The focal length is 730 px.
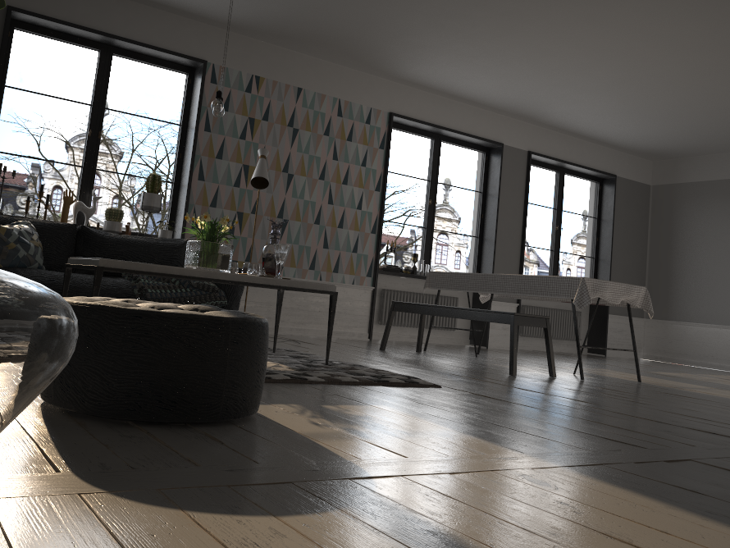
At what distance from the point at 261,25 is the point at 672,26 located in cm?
375

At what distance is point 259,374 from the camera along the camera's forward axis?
2422mm

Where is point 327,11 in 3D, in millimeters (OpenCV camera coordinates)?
(-338, -2383, 6407)

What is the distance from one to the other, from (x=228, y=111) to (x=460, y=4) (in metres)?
2.57

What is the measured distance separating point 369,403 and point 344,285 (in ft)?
16.0

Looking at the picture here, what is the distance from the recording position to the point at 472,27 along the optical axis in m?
6.48

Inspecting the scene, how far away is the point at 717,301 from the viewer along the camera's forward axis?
10157 millimetres

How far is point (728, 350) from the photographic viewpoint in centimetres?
997

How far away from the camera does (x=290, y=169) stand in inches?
299

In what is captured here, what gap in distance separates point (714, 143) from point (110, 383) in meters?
9.56

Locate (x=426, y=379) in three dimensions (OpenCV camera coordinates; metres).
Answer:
(0.37, 0.63, 4.47)

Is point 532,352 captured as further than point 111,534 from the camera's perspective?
Yes

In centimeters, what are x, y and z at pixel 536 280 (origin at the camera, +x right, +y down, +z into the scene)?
(142, 5, 607)

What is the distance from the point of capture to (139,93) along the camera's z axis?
3725 centimetres

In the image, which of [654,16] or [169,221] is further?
[169,221]

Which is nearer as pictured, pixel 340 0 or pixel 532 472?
pixel 532 472

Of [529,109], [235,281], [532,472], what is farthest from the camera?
[529,109]

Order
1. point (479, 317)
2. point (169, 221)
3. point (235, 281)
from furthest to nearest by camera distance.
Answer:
point (169, 221)
point (479, 317)
point (235, 281)

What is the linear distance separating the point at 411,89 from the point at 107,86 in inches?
138

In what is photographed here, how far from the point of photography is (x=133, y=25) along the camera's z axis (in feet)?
21.7

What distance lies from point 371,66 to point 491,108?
1.96m

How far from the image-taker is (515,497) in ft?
5.89

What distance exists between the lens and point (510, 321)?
5485mm
